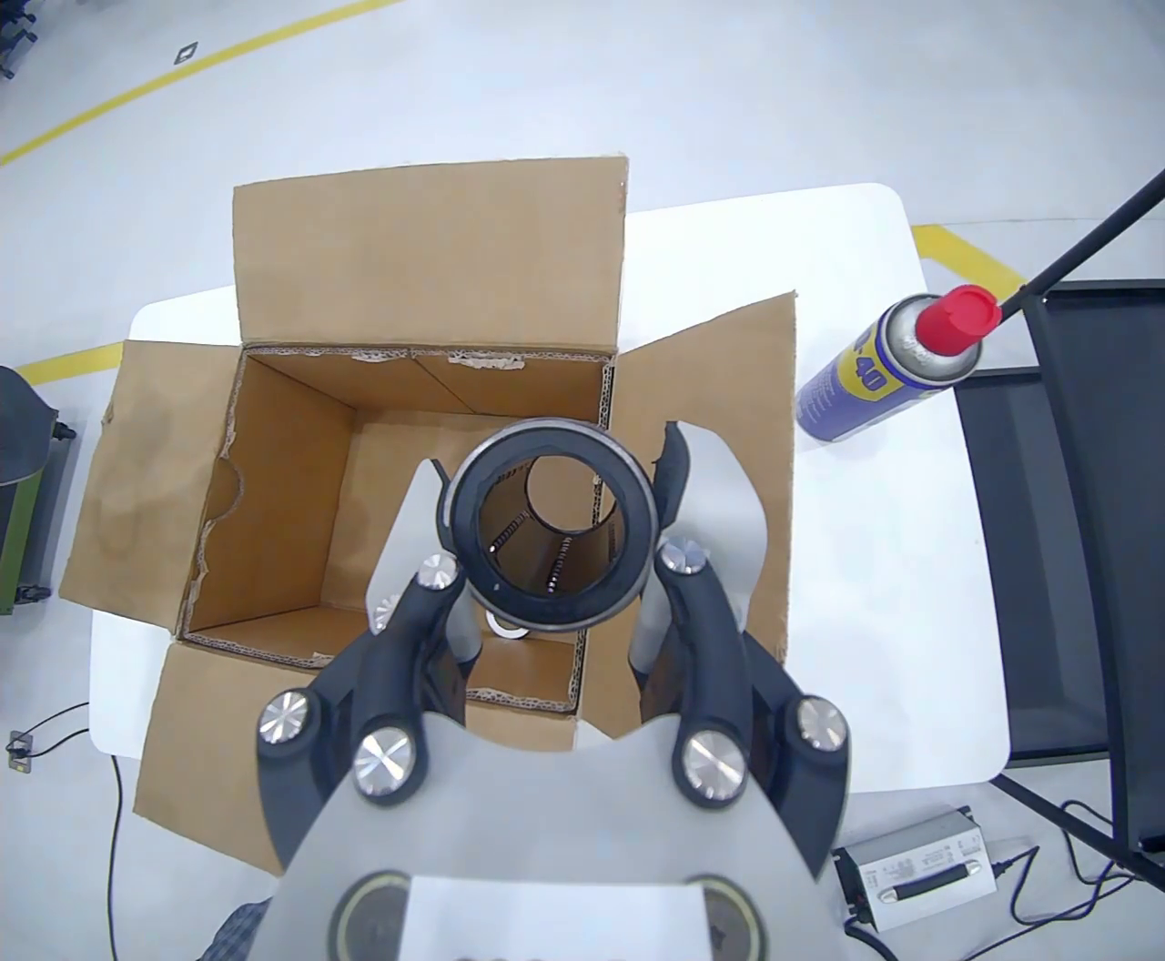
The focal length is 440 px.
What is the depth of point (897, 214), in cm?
43.4
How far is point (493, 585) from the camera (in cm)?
9.5
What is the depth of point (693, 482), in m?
0.084
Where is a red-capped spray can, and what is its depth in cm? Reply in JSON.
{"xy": [865, 368], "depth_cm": 29.6}
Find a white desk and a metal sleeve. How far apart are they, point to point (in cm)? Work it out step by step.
White desk: pixel (874, 582), depth ≈ 37.8 cm
Metal sleeve: pixel (555, 609), depth ≈ 9.3 cm
Offset in the image plane ≈ 29.7 cm
Depth offset = 37.8 − 9.3 = 28.5 cm
Distance = √(offset in the image plane² + depth offset²) = √(29.7² + 28.5²) = 41.2 cm
